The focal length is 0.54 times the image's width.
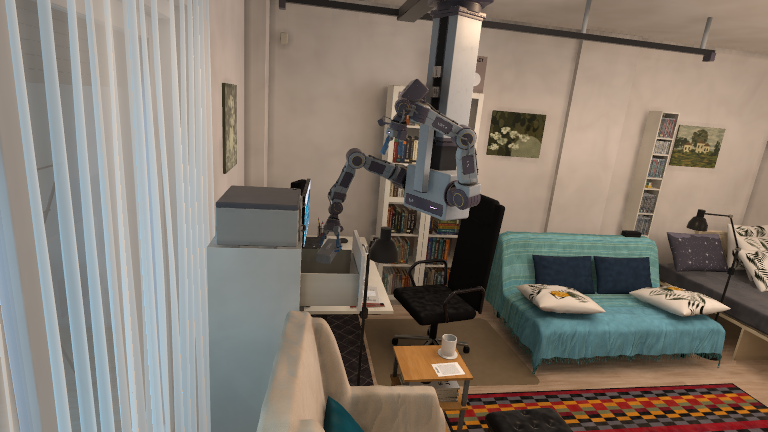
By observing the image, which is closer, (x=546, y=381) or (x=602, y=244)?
(x=546, y=381)

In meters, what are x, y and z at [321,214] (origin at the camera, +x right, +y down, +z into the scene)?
(-0.589, -0.014, 4.002)

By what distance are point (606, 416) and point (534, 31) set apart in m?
2.628

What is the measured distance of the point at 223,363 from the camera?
192.6 cm

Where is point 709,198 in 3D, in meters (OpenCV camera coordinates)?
(3.591, -0.193, 4.682)

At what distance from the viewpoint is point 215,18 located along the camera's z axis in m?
2.265

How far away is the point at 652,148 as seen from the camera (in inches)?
165.40

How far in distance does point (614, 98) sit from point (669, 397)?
2.679 meters

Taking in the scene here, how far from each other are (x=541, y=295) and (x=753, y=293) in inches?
86.83

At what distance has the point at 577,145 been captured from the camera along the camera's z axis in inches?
164.98

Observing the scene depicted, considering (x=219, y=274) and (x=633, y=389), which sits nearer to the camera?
(x=219, y=274)

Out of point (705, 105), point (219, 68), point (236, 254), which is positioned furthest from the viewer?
point (705, 105)

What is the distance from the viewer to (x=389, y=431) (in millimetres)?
1903

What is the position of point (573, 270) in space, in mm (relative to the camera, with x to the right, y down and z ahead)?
(1651, 475, 3698)

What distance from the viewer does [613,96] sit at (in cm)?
411.6

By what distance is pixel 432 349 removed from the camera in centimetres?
237.2

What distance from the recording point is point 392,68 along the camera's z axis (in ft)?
12.328

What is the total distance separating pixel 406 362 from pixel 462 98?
4.450 feet

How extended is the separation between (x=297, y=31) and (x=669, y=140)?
12.214 feet

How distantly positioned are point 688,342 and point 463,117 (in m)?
2.865

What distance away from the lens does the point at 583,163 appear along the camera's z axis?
4253mm

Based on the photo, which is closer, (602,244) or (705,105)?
(602,244)

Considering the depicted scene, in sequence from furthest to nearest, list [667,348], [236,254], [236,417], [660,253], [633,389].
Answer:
[660,253]
[667,348]
[633,389]
[236,417]
[236,254]
